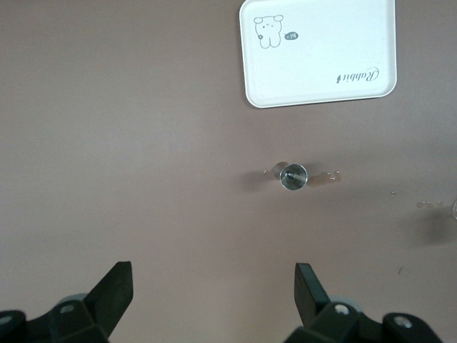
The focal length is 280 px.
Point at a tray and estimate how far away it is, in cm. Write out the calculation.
Position in the image: (318, 78)
Edge pixels: (242, 54), (395, 51)
Apparent span = √((395 - 242)² + (54 - 51)²) = 153 px
Real span ≈ 31.4 cm
Distance = focal length × real span / apparent span = 280 × 31.4 / 153 = 57.5 cm
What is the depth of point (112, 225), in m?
0.62
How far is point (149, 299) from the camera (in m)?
0.64
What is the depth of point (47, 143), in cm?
60.7
